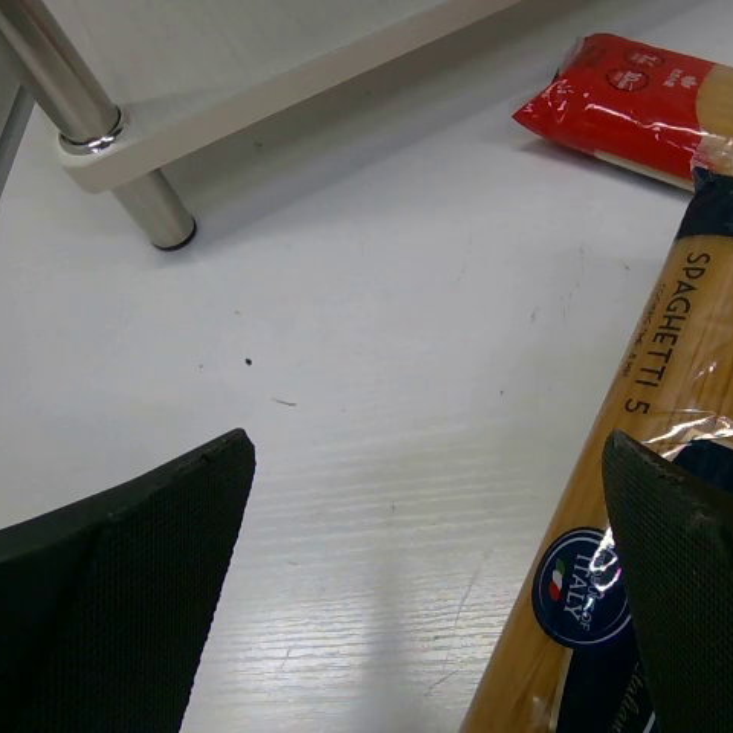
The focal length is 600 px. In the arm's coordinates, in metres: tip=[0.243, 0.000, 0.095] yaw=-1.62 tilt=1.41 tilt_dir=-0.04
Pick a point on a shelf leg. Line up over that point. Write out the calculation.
Shelf leg: pixel (22, 29)
Where the gripper would land: (453, 536)
Error right in the picture ≈ -0.147 m
Error up in the picture ≈ 0.152 m
Picture right, in the arm's axes = (cos(yaw), sin(yaw)) = (cos(-1.62), sin(-1.62)) = (-0.049, -0.999)
Picture up, in the arm's axes = (-sin(yaw), cos(yaw)) = (0.999, -0.049)
Move = error right × picture right + error up × picture up = -0.147 × (-0.049, -0.999) + 0.152 × (0.999, -0.049) = (0.159, 0.139) m
New position = tip + move = (0.243, 0.000) + (0.159, 0.139) = (0.402, 0.139) m
Distance to move = √(0.159² + 0.139²) = 0.211 m
Lined up before moving (within 0.02 m)? 0.211 ≥ 0.02, so no
